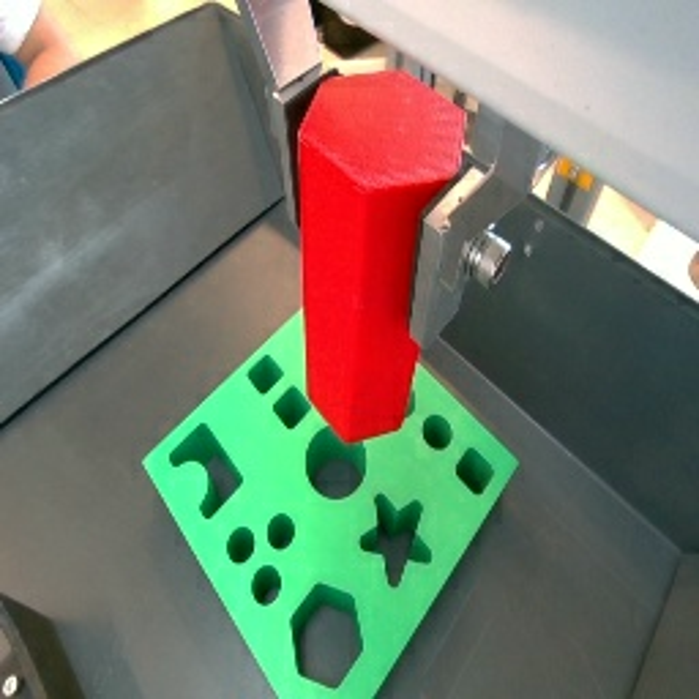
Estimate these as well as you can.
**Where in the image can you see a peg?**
[364, 274]

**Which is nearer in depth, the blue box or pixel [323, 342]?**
no blue box in view

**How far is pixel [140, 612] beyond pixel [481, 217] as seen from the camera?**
approx. 245 millimeters

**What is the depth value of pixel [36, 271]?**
approx. 456 millimeters

